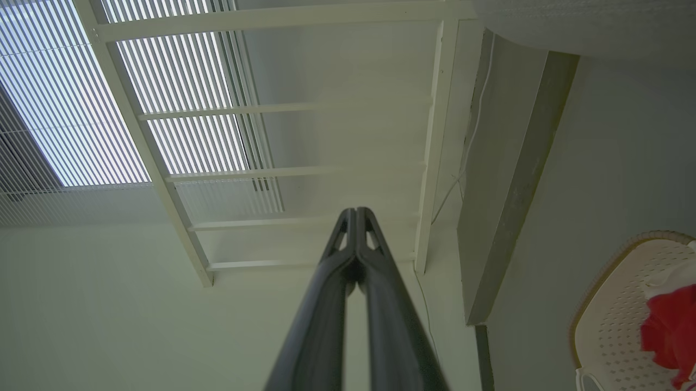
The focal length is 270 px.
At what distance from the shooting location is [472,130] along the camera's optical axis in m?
0.909

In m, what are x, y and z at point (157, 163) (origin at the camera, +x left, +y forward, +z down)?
(0.589, 0.807, -0.091)

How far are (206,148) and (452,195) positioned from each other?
93.9 cm

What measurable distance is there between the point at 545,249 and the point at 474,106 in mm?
494

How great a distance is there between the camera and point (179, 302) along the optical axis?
41.02 inches

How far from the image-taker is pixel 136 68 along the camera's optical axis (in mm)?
749

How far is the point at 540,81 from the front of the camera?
1.833 ft

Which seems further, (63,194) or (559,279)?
(63,194)

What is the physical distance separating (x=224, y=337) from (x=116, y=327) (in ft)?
1.488

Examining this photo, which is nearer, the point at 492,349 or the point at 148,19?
the point at 148,19

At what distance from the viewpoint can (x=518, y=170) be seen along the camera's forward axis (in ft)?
2.188

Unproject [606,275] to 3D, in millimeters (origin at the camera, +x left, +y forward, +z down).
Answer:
(-353, 351, 113)

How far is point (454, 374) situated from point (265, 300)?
0.760 metres

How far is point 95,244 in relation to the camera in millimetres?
1136

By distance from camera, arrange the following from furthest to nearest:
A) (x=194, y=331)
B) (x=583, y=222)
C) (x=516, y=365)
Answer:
(x=194, y=331) > (x=516, y=365) > (x=583, y=222)

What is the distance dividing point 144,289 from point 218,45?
99.2 centimetres

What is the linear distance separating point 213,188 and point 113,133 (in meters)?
0.459

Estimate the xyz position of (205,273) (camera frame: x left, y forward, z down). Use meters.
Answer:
(0.559, 1.032, 0.315)

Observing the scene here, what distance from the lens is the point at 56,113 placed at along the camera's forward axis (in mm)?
972

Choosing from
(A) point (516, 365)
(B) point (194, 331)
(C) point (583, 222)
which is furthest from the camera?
(B) point (194, 331)

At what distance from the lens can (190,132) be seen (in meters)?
0.874

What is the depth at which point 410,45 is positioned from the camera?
0.836 meters
